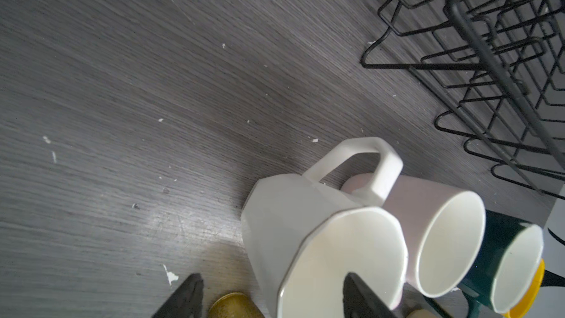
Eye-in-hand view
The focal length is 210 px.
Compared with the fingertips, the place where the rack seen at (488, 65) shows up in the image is higher.
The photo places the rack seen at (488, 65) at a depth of 11.4 cm.
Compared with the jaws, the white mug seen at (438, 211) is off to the right.
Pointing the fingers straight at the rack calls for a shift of 12.0 cm to the right and 8.3 cm up.
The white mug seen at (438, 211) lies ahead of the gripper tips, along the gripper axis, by 5.1 cm.
